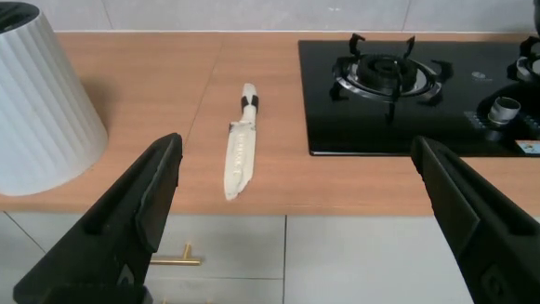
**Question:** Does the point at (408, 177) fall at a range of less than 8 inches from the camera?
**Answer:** no

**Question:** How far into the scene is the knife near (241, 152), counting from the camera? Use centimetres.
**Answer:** 43.6 centimetres

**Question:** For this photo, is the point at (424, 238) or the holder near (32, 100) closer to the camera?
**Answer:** the holder near (32, 100)

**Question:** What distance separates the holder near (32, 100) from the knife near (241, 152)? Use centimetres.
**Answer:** 25.5 centimetres

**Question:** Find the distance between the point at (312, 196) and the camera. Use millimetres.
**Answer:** 397 millimetres

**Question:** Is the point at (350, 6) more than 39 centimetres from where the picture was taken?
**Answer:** yes

